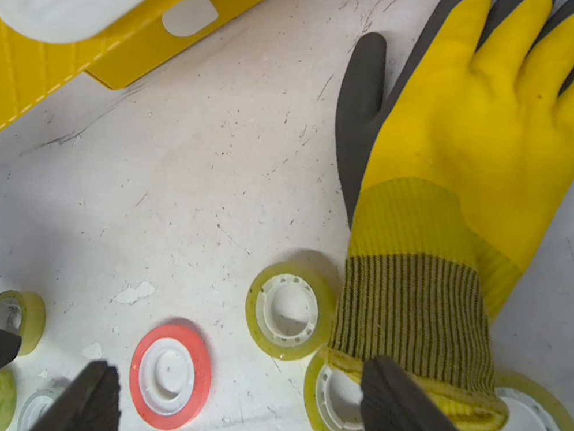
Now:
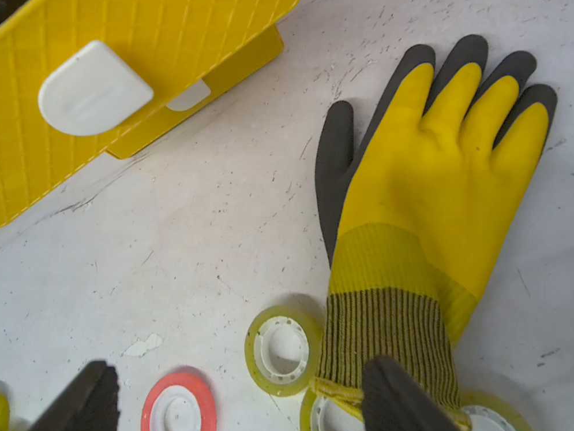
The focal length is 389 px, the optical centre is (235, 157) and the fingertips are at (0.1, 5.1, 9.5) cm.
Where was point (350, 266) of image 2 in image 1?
[376, 225]
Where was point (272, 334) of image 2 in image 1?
[277, 291]
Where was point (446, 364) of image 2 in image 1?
[483, 344]
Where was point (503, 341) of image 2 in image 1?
[543, 317]
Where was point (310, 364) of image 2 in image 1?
[319, 328]
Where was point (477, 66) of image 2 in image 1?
out of view
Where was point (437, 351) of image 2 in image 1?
[474, 329]
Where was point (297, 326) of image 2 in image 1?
[306, 286]
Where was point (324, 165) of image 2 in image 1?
[347, 108]
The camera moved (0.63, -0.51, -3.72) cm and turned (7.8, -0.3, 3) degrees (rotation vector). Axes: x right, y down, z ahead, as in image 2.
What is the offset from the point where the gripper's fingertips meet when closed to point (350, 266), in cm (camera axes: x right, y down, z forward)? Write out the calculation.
In image 1: (376, 225)
Lens distortion: small
Without the rotation = (376, 225) rotated by (-7.8, 0.3, -3) degrees = (388, 274)
Disparity in x = 388 - 350 = 38 px
Pixels from centre = 388 - 235 = 153 px
Depth = (focal length * move right - pixels from centre * move ahead) / disparity = (389 * 0.63 - 153 * (-3.72)) / 38 = (245.07 - (-569.16)) / 38 = 814.23 / 38 = 21.4 cm
Right of the camera ~ 6.3 cm
Down from the camera ~ 5.6 cm
Offset = (right, down, depth) - fingertips = (6.3, 5.6, 21.4) - (0.1, 5.1, 9.5) = (6.2, 0.5, 11.9) cm
If I closed now, would that point be between the fingertips? no
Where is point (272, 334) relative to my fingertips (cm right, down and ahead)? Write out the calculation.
In image 1: (277, 291)
Lens distortion: small
Without the rotation = (277, 291) rotated by (-7.8, 0.3, -3) degrees = (290, 351)
Disparity in x = 290 - 272 = 18 px
Pixels from centre = 290 - 235 = 55 px
Depth = (focal length * move right - pixels from centre * move ahead) / disparity = (389 * 0.63 - 55 * (-3.72)) / 18 = (245.07 - (-204.6)) / 18 = 449.67 / 18 = 25.0 cm
Right of the camera ~ 2.4 cm
Down from the camera ~ 10.6 cm
Offset = (right, down, depth) - fingertips = (2.4, 10.6, 25.0) - (0.1, 5.1, 9.5) = (2.3, 5.5, 15.5) cm
If I closed now, would that point be between the fingertips? no
